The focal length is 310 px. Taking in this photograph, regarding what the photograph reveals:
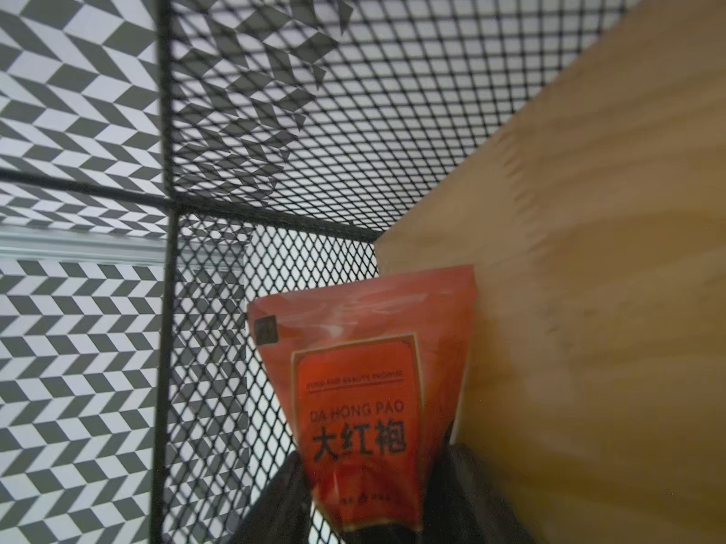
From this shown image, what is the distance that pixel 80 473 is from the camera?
0.37 metres

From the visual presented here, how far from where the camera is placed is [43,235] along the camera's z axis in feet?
1.31

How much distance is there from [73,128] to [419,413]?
1.227 ft

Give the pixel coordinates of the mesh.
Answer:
[326, 141]

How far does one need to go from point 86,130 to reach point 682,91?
39.5cm

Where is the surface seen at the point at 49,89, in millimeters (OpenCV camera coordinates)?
(-249, -135, 231)

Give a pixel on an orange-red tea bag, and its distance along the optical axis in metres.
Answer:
(354, 377), 0.083 metres

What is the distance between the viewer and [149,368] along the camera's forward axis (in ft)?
1.41

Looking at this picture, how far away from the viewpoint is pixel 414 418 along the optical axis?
0.08 m

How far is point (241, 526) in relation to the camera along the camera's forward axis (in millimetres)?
59

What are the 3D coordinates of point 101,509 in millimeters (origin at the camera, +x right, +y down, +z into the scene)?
(-341, 288, 372)

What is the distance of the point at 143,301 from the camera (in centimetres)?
44.6

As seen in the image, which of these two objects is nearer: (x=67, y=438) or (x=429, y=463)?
(x=429, y=463)

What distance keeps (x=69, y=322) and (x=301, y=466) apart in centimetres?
50.2

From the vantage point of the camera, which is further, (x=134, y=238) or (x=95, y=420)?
(x=134, y=238)

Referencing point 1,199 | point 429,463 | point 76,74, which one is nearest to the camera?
point 429,463

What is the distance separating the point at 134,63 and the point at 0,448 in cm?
44.4

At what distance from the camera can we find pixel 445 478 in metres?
0.08

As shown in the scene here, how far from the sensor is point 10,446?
13.40 inches
